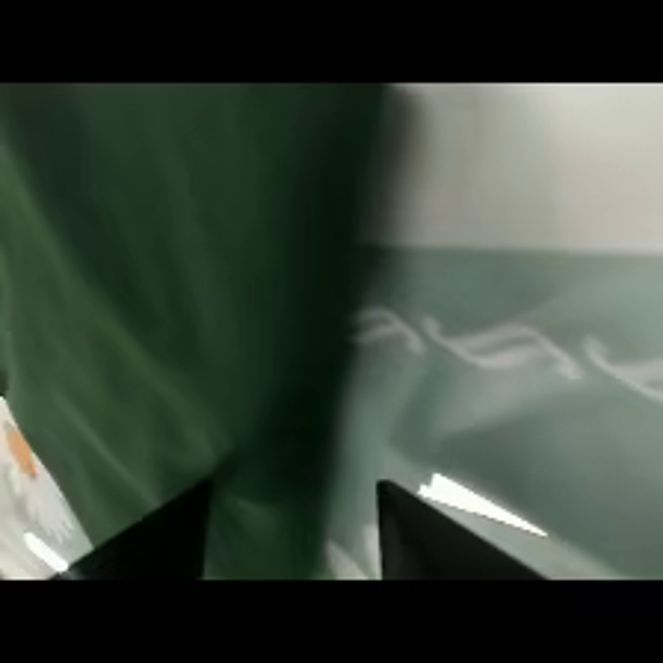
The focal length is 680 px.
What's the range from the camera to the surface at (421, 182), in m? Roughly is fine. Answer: 0.14
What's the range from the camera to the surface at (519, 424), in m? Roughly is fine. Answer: 0.14
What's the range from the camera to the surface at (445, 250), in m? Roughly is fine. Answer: 0.14
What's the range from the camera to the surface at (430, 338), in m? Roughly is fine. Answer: 0.15
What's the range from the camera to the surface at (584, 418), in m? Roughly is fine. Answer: 0.13
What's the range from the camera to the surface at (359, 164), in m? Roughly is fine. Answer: 0.15
